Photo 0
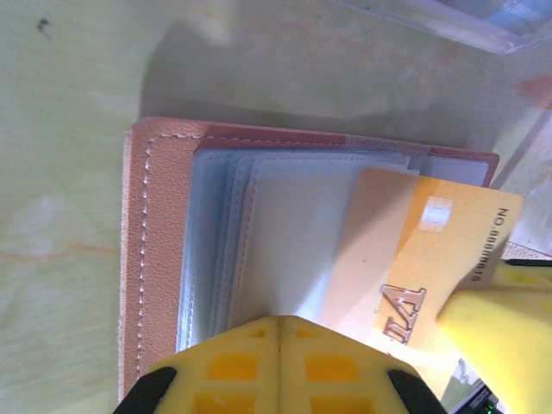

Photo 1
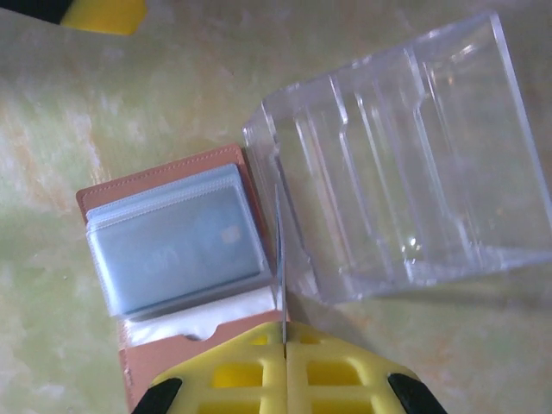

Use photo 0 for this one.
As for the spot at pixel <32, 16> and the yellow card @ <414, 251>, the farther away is the yellow card @ <414, 251>.
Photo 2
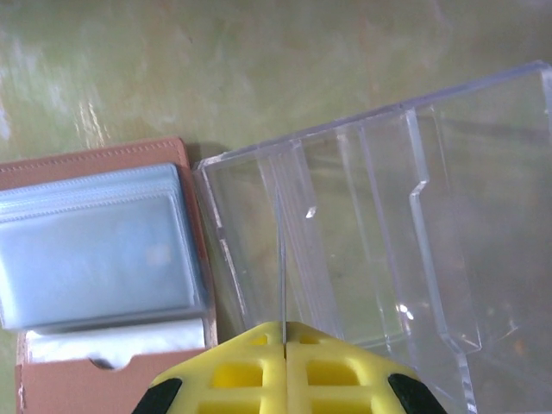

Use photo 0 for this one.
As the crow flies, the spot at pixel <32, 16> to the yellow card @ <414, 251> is 0.108 meters.
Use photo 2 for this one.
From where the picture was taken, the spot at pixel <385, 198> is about 0.154 meters away.
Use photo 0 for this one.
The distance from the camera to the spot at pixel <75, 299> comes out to 0.069 meters.
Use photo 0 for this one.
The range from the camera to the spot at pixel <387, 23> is 0.092 meters.
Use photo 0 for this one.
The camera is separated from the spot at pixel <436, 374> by 0.123 meters.
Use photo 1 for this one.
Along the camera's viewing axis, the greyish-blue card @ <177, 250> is 0.191 meters out.
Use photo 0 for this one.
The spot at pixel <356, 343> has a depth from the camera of 0.074 meters.
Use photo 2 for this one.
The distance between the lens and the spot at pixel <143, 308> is 0.153 meters.
